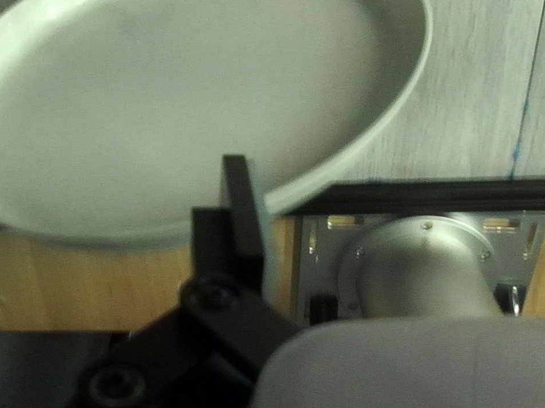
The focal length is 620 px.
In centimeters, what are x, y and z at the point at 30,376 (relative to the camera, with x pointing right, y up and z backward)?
(-26.2, -18.8, -64.6)

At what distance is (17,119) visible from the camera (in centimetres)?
31.4

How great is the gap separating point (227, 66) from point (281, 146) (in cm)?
7.3

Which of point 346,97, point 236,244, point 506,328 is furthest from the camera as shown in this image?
point 346,97

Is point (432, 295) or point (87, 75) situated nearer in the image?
point (87, 75)

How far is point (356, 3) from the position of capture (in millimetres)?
339

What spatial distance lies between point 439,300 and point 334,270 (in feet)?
0.406

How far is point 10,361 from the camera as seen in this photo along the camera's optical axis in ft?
1.994

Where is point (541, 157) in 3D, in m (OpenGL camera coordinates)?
(0.197, 0.035, -0.493)

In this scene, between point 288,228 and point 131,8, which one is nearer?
point 131,8

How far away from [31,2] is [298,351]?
34.9 cm

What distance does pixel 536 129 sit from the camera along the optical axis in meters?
0.481

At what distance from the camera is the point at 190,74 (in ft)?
1.079

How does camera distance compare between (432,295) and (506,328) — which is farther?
(432,295)

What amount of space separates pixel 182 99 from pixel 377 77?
0.096 m

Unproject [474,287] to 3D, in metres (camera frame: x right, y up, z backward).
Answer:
(0.132, -0.055, -0.441)

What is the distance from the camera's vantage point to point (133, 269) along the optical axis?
0.542m

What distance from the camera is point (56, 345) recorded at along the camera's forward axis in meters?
0.711

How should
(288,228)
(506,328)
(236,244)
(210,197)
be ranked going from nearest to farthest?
(506,328)
(236,244)
(210,197)
(288,228)

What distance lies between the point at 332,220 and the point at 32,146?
0.898ft

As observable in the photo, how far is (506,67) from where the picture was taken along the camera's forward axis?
17.95 inches

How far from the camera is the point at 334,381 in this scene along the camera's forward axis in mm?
76

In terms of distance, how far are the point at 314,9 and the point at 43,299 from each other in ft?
1.233
